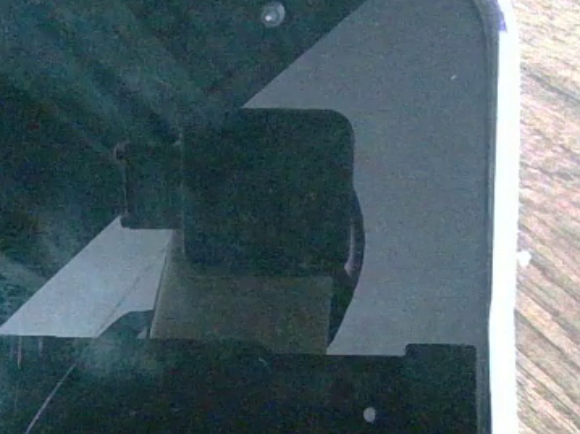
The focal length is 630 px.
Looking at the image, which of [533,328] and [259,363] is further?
[533,328]

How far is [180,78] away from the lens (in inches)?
3.15

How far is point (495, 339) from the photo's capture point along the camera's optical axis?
8.5 cm

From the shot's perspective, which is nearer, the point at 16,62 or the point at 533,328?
the point at 16,62

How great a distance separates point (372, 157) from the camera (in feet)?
0.270

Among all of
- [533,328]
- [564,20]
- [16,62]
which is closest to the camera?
[16,62]

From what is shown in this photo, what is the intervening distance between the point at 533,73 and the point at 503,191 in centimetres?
23.1

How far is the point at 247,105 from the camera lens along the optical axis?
81mm

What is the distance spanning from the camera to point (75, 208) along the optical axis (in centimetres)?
8.0

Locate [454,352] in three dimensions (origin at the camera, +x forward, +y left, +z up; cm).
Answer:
(8.4, -2.1, -1.8)

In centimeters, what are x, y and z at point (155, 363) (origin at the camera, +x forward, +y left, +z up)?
(8.2, 1.8, -2.0)

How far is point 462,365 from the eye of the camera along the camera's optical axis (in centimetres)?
8.4

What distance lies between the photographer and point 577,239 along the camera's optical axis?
248 mm

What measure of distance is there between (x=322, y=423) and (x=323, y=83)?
1.74 inches

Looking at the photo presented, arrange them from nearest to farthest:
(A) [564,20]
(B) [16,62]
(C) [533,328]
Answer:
(B) [16,62]
(C) [533,328]
(A) [564,20]

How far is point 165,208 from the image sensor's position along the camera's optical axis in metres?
0.082

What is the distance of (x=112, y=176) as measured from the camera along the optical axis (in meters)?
0.080

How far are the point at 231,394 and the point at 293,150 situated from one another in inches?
1.31

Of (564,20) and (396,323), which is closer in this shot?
(396,323)

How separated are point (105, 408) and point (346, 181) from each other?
44mm

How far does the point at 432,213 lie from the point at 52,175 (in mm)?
49

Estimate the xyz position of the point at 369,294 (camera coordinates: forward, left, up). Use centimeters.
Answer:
(8.4, -1.0, -1.0)
